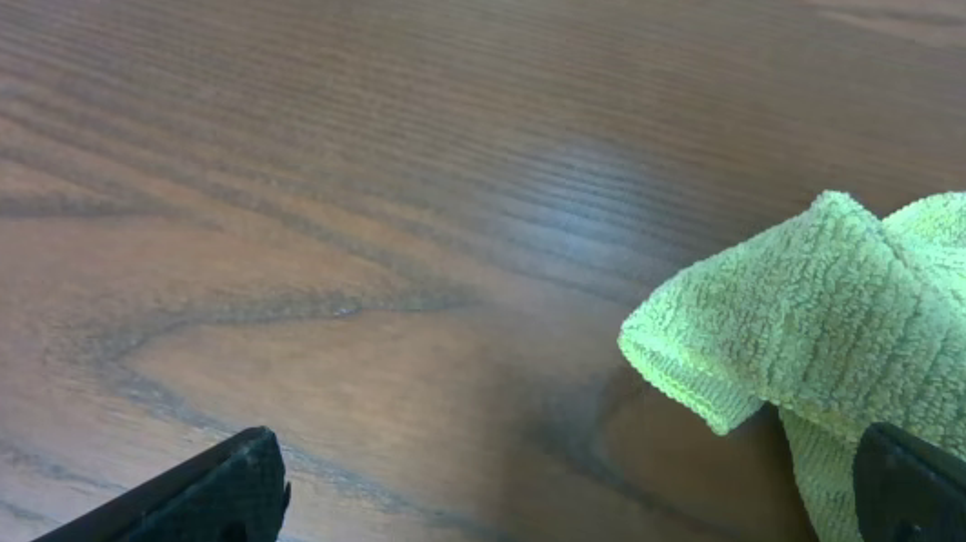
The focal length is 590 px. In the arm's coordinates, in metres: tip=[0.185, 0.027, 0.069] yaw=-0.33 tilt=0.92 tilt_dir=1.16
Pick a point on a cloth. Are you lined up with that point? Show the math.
Cloth: at (943, 321)
Where the gripper would land if lowered vertically: (531, 512)
Offset right in the picture ≈ 0.082 m
Offset up in the picture ≈ 0.032 m
Picture right, in the arm's axes = (cos(yaw), sin(yaw)) = (cos(-0.33), sin(-0.33)) = (0.946, -0.324)
Picture up, in the arm's axes = (-sin(yaw), cos(yaw)) = (0.324, 0.946)
Move = offset right * picture right + offset up * picture up = 0.082 * (0.946, -0.324) + 0.032 * (0.324, 0.946) = (0.088, 0.004) m
New position = tip + move = (0.185, 0.027) + (0.088, 0.004) = (0.273, 0.031) m
Length of the move = sqrt(0.088^2 + 0.004^2) = 0.088 m
Lined up (within 0.02 m)? 0.088 >= 0.02, so no
